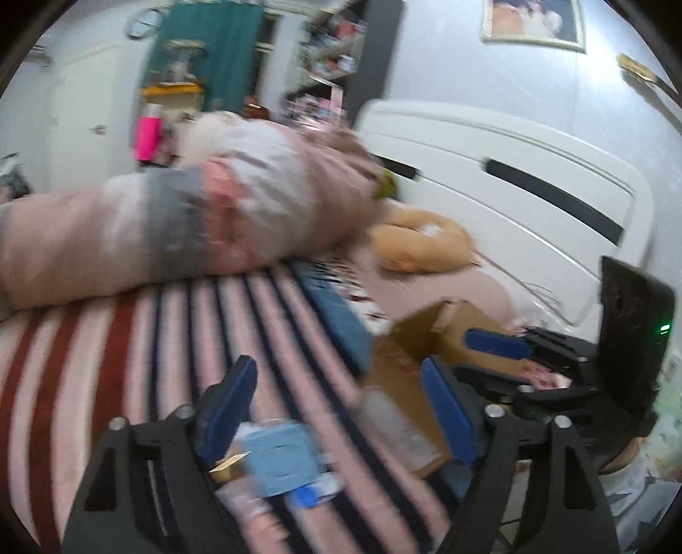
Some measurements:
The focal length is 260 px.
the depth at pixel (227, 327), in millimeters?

461

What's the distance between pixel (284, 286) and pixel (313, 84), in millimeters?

1885

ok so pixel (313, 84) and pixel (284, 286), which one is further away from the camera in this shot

pixel (313, 84)

